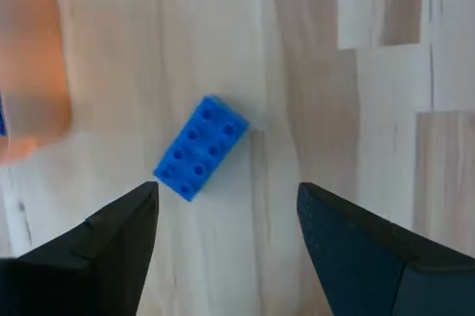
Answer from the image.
Moving the orange bin at (13,63) toward the blue block at (215,129): is that a move to the left or to the right in this view?
A: right
B: left

A: right

Relative to the photo, should the orange bin at (13,63) be pushed down or up so it arrives at the blue block at (215,129)?
A: down
B: up

A: down

If the gripper travels 20 cm the way it's pointing, do its fingertips pass the point level with the blue block at (215,129)?
A: Yes
B: No

A: Yes

Does pushing the gripper 15 cm ahead make its fingertips undershoot the orange bin at (13,63)?
A: No
B: Yes

A: No

